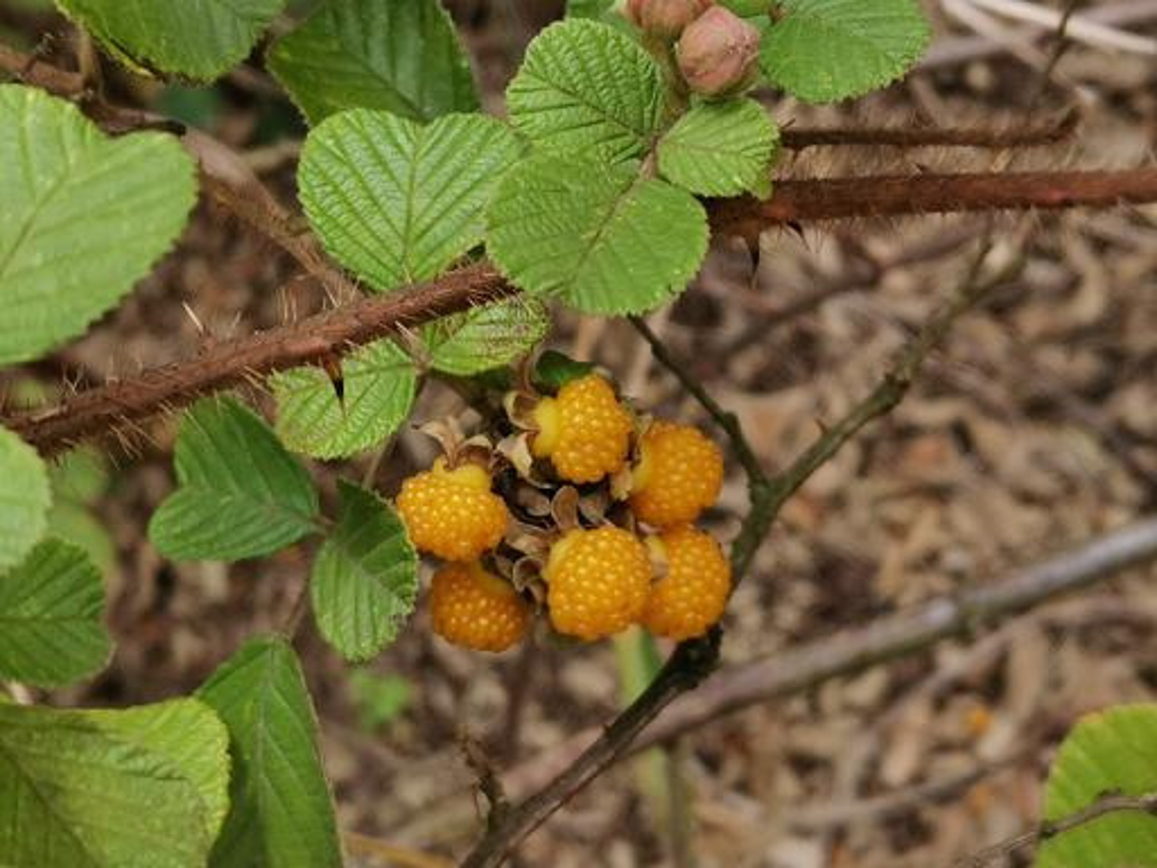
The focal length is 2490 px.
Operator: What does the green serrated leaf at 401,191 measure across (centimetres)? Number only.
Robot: 2.4
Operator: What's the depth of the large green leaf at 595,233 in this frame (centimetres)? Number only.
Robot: 24.4
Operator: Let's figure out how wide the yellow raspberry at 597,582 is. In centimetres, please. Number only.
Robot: 1.1
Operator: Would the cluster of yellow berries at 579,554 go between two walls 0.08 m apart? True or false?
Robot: True.
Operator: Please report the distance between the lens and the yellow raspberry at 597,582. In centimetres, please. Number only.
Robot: 26.3
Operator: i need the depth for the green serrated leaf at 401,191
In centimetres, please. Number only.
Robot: 27.3
